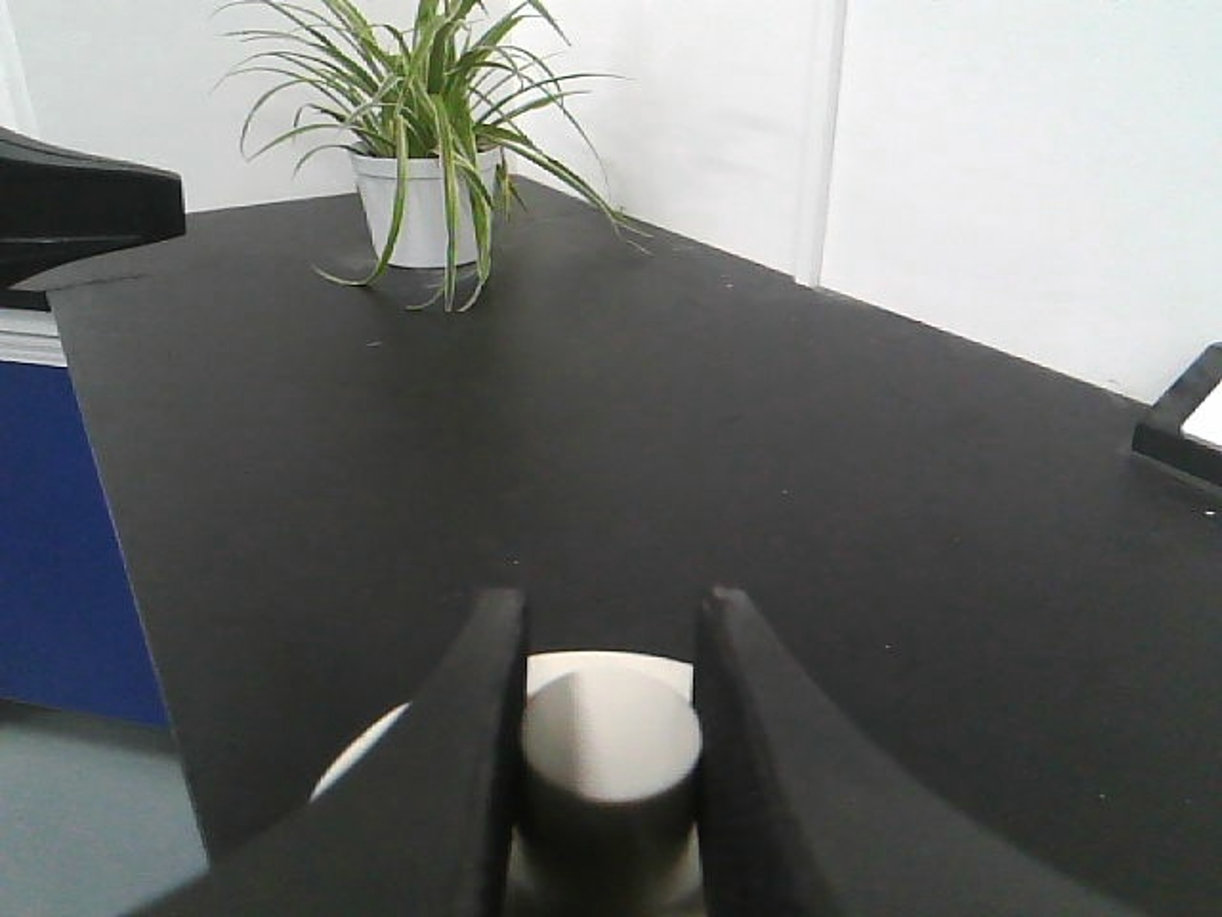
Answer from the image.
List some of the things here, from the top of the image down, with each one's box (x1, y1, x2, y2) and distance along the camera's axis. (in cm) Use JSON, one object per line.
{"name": "green potted plant", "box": [221, 0, 624, 311], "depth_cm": 104.3}
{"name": "black plastic stand", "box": [0, 128, 185, 311], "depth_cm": 31.8}
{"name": "black plastic stand", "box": [1132, 344, 1222, 487], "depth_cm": 67.2}

